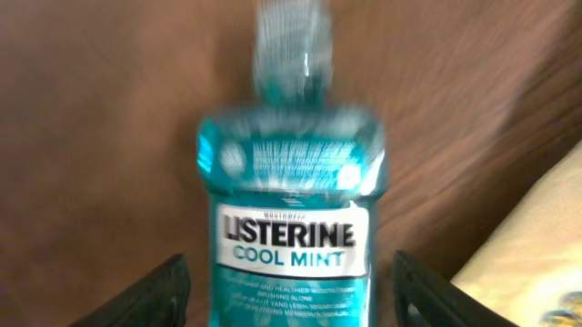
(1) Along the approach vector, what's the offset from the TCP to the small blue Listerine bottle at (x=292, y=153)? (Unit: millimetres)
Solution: 26
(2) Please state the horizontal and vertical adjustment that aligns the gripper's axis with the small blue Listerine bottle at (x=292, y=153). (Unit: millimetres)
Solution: right: 1; up: 29
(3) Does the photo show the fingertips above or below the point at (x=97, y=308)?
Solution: above
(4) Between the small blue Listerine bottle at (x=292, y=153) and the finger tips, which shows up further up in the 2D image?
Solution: the small blue Listerine bottle at (x=292, y=153)
